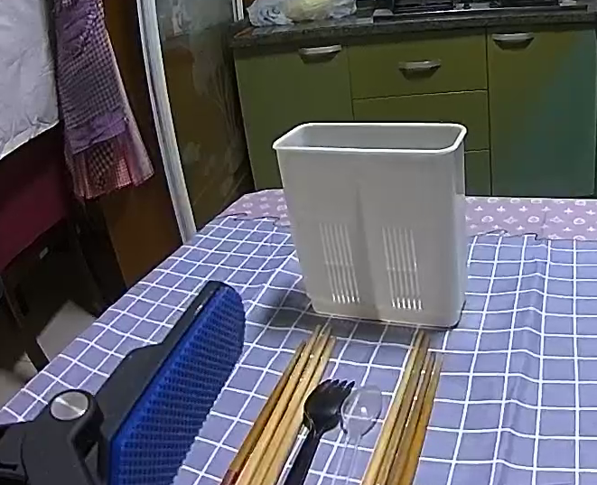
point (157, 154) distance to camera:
59.0 in.
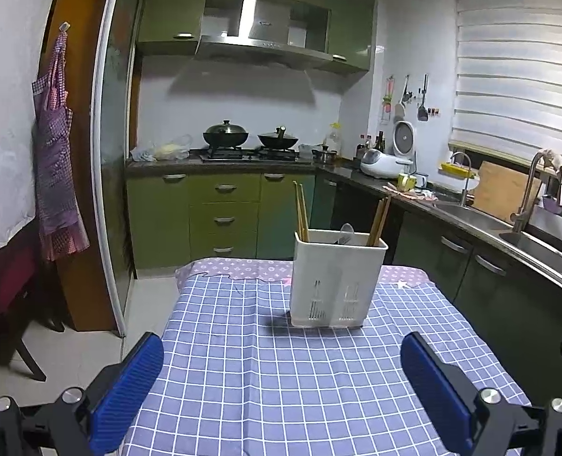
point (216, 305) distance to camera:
20.0 in.
